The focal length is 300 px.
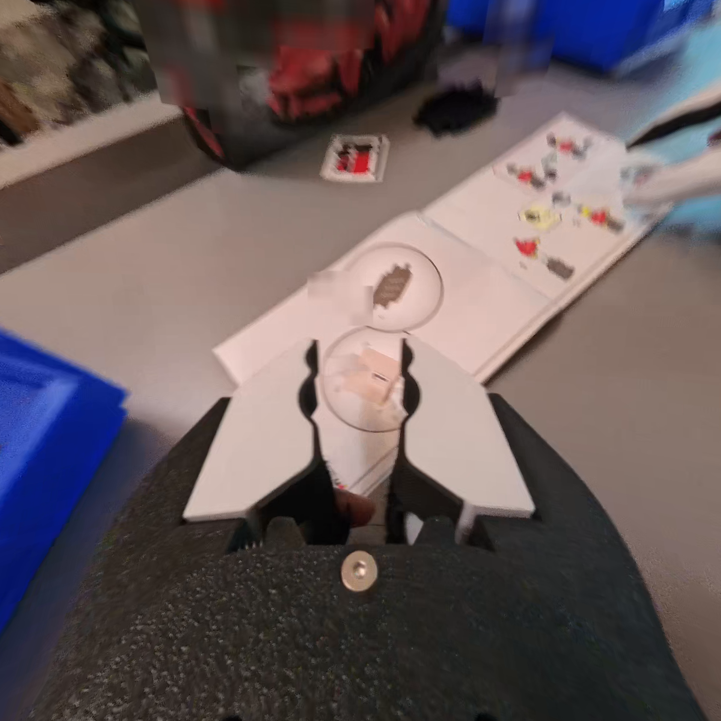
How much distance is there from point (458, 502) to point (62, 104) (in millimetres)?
3018

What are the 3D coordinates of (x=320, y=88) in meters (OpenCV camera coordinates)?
(-0.036, -0.247, 0.275)

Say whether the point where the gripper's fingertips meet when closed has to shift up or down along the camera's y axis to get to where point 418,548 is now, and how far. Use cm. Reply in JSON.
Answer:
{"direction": "down", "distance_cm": 4.1}

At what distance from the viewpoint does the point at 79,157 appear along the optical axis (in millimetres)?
311

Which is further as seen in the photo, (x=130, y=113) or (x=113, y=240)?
(x=130, y=113)

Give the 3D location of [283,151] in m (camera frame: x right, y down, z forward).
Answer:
(-0.075, -0.205, 0.296)

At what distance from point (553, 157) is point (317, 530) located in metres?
0.347

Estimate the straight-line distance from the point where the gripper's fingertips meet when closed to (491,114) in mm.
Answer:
315

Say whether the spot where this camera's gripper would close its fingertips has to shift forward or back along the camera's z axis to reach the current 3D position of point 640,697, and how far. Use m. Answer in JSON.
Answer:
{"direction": "back", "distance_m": 0.107}

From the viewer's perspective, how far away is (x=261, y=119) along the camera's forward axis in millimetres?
264

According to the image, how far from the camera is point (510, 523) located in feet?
0.197

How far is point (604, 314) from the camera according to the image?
0.195 m

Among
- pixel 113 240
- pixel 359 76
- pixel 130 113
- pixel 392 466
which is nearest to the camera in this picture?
pixel 392 466

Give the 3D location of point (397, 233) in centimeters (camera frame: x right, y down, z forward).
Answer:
(2.9, -9.8, 23.4)

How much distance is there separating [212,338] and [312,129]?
0.783ft

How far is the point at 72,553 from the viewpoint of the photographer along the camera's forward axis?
150 millimetres

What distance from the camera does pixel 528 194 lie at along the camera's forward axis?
0.248m

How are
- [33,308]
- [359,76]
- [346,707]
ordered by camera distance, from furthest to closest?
[359,76], [33,308], [346,707]

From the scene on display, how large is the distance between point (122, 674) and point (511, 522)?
6.6 centimetres

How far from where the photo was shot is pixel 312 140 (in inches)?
11.90

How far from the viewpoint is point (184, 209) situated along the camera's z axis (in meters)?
0.265

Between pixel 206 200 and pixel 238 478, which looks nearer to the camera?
pixel 238 478

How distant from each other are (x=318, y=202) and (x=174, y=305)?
14.3 cm

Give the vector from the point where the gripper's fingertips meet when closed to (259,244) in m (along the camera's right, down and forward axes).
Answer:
(-0.080, -0.084, 0.096)

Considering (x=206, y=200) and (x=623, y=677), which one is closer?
(x=623, y=677)

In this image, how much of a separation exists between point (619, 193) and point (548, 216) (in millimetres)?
64

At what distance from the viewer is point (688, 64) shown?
326mm
